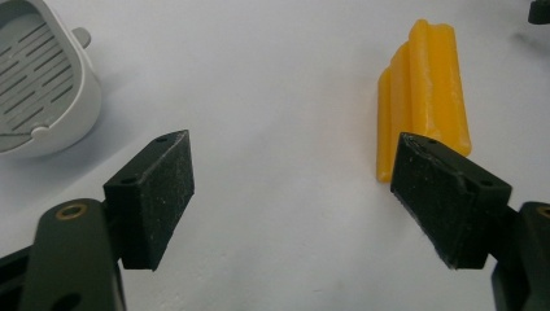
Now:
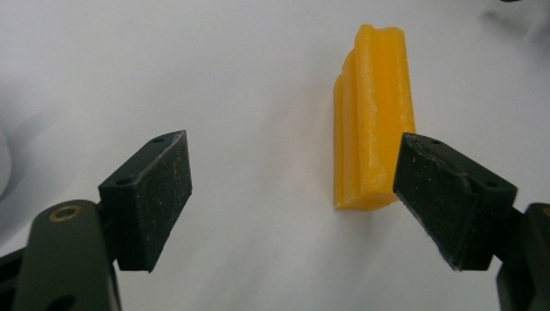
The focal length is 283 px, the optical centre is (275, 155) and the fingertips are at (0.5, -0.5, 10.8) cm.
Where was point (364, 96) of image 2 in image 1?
[421, 74]
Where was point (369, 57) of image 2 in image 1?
[424, 44]
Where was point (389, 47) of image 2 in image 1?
[441, 39]
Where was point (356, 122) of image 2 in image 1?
[408, 98]
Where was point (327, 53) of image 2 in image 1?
[374, 52]
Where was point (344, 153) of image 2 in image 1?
[392, 129]
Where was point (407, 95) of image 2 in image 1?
[458, 77]
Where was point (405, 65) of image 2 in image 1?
[455, 54]
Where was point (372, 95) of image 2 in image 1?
[428, 73]
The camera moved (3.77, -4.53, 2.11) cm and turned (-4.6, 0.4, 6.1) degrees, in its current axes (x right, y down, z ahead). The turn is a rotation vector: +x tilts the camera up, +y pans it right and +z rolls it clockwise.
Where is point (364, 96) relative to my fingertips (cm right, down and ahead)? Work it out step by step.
Match in image 1: (421, 74)
Lens distortion: small
Corrected for the turn = (421, 74) rotated by (4.6, -0.4, -6.1) degrees = (412, 34)
Shift in y = 34 − 96 = -62 px
Pixels from centre = 34 − 155 = -121 px
Depth = (focal length × move down − pixels from centre × move ahead) ÷ shift = (283 × (-4.53) − (-121) × 2.11) ÷ (-62) = (-1281.99 − (-255.31)) ÷ (-62) = -1026.68 ÷ (-62) = 16.6 cm
Right of the camera = (x − centre x) × depth ÷ focal length = (364 − 275) × 16.6 ÷ 283 = 5.2 cm
Down from the camera = (y − centre y) × depth ÷ focal length = (96 − 155) × 16.6 ÷ 283 = -3.5 cm
From the fingertips = (right, down, depth) − fingertips = (5.2, -3.5, 16.6) − (0.5, -0.5, 10.8) = (4.7, -3.0, 5.8) cm
Would the fingertips close on that exact spot? no
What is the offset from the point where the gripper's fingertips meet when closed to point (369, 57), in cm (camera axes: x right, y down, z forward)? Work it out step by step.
Match in image 1: (424, 44)
Lens distortion: small
Corrected for the turn = (424, 44) rotated by (4.6, -0.4, -6.1) degrees = (413, 1)
Shift in y = 1 − 57 = -56 px
Pixels from centre = 1 − 155 = -154 px
Depth = (focal length × move down − pixels from centre × move ahead) ÷ shift = (283 × (-4.53) − (-154) × 2.11) ÷ (-56) = (-1281.99 − (-324.94)) ÷ (-56) = -957.05 ÷ (-56) = 17.1 cm
Right of the camera = (x − centre x) × depth ÷ focal length = (369 − 275) × 17.1 ÷ 283 = 5.7 cm
Down from the camera = (y − centre y) × depth ÷ focal length = (57 − 155) × 17.1 ÷ 283 = -5.9 cm
From the fingertips = (right, down, depth) − fingertips = (5.7, -5.9, 17.1) − (0.5, -0.5, 10.8) = (5.2, -5.4, 6.3) cm
Would the fingertips close on that exact spot? no
